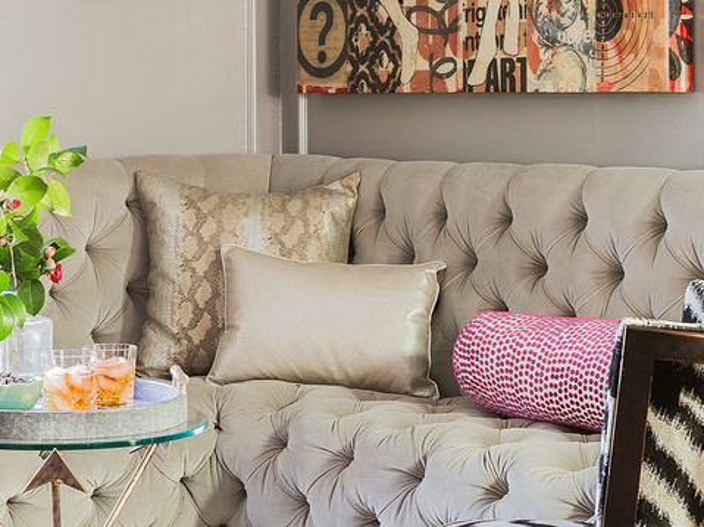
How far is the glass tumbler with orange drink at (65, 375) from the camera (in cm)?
242.8
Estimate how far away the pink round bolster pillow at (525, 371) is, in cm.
300.4
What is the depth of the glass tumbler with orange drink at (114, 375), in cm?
244.9
